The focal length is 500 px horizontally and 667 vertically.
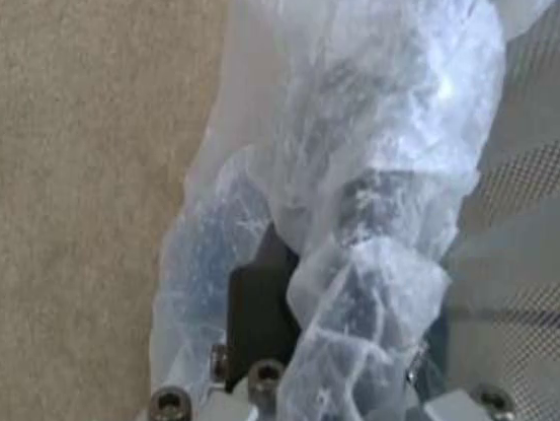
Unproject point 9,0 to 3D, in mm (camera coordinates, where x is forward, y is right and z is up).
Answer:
(354, -197, 114)

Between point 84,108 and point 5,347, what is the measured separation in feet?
0.463

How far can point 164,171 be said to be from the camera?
0.386 meters

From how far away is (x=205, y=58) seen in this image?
0.409 metres

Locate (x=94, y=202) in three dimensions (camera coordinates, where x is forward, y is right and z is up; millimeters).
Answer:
(361, -138, 4)

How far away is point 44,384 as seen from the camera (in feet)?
1.093

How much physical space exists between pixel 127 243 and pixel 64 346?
0.236 ft

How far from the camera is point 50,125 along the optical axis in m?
0.353

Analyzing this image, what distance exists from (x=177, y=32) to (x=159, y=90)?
0.040 metres

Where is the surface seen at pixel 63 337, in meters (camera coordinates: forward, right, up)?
(0.342, -0.156, -0.068)

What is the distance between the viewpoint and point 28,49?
1.163ft

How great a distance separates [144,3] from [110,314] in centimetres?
18.5

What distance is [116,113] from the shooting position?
37.6cm

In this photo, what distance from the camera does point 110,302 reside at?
0.360 metres

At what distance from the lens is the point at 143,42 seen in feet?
1.283

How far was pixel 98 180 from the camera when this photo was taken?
14.34 inches
